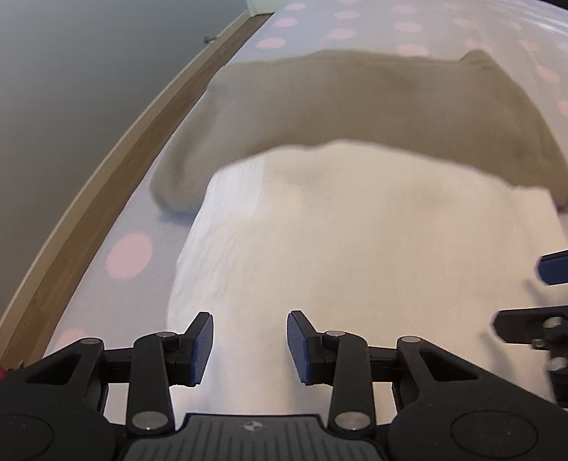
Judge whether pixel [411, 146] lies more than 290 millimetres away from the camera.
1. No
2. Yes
2
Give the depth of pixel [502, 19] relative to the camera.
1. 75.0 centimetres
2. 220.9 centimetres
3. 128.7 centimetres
1
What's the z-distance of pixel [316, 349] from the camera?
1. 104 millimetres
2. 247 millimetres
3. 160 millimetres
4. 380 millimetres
1
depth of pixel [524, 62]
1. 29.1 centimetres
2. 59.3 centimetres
2
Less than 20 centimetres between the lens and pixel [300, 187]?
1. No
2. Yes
1
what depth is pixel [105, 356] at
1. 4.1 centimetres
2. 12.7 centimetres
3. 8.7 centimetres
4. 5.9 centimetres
3
